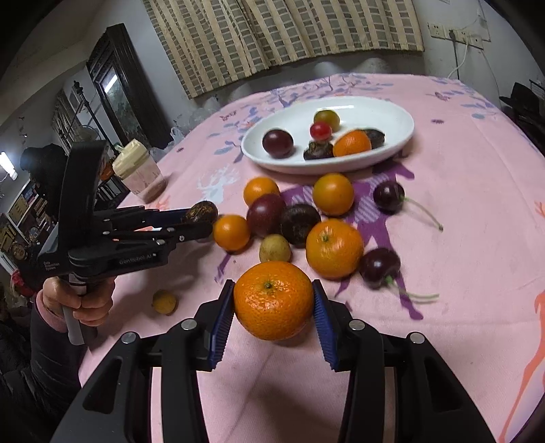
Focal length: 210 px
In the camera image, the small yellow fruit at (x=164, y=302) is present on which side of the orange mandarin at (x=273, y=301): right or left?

Left

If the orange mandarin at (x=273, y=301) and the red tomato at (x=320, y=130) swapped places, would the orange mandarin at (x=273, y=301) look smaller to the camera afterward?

Yes

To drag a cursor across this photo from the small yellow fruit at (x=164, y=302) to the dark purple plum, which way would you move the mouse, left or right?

Right

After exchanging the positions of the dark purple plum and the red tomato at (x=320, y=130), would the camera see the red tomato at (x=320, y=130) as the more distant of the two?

No

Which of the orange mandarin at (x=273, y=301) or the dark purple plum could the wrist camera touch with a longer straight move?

The dark purple plum

